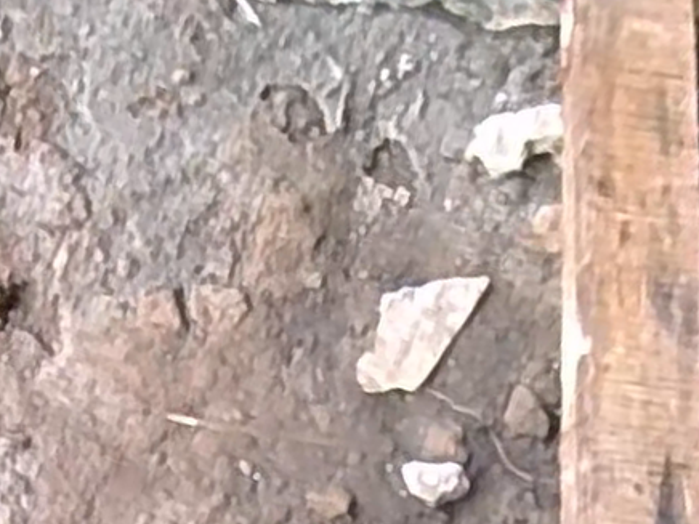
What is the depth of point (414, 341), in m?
0.57
